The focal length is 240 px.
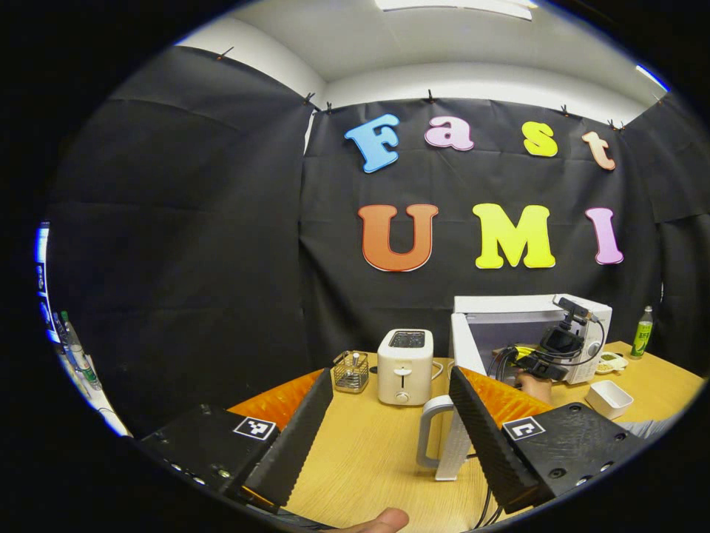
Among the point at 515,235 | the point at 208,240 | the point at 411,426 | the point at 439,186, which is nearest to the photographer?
the point at 411,426

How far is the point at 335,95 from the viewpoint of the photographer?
1.128m

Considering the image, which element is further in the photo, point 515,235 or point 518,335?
point 515,235

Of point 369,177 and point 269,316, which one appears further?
point 369,177

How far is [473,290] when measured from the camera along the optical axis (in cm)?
82.6

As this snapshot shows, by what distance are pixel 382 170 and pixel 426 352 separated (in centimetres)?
86.1

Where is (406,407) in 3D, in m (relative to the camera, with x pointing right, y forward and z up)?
(0.105, 0.455, -0.376)

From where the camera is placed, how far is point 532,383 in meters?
0.276

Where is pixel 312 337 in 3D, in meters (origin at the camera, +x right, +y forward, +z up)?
(-0.200, 1.009, -0.358)

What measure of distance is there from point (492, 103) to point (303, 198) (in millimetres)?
1119

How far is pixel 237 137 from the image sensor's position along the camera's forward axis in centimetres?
70.7

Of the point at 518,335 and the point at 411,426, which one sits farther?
the point at 518,335

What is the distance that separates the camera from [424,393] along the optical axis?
0.453m

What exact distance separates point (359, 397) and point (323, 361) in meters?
0.525

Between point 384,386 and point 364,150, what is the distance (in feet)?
3.472

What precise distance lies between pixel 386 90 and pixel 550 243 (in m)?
1.302

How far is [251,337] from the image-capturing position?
2.578ft

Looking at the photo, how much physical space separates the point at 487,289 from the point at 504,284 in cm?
7.5

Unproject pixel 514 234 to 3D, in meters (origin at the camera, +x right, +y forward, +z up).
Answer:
(0.628, 0.780, 0.152)

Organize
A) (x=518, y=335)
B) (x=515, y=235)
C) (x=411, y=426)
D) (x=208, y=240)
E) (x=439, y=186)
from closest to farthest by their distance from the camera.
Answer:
(x=411, y=426)
(x=518, y=335)
(x=208, y=240)
(x=515, y=235)
(x=439, y=186)

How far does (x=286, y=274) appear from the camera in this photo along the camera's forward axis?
93.6 centimetres

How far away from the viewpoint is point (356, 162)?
3.290ft

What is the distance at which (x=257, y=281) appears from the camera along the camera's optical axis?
32.59 inches
